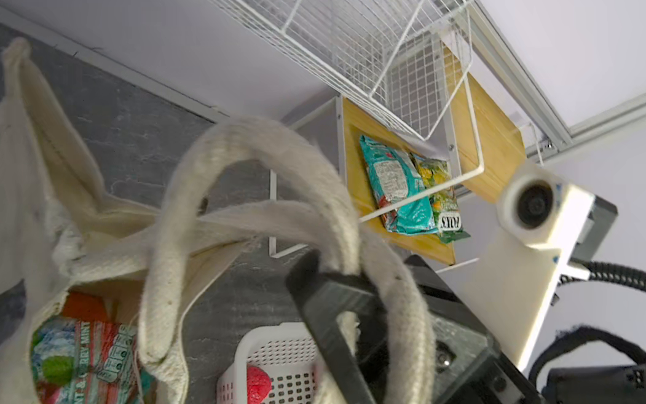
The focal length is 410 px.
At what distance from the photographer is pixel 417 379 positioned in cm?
12.9

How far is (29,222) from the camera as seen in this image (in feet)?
0.806

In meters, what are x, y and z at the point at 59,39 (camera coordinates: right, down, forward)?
(-0.298, -0.175, 0.572)

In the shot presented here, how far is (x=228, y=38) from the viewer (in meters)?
0.597

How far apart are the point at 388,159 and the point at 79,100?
0.388 m

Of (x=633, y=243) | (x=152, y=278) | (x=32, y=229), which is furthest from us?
(x=633, y=243)

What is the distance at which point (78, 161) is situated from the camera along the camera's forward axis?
0.255 metres

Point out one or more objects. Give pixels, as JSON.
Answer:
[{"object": "handles", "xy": [254, 138]}]

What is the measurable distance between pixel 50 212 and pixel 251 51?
0.435 meters

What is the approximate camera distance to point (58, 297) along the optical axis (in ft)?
0.751

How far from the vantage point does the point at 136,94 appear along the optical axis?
2.008ft

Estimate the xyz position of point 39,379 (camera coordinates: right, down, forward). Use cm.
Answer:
(-18.3, 11.2, 31.0)

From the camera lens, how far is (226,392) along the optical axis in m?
0.491

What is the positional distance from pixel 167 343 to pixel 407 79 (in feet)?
1.446

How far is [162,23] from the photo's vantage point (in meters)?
0.579

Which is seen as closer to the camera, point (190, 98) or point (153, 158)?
point (153, 158)

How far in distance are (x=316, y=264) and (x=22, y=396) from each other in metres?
0.155

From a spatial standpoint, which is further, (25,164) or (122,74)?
(122,74)
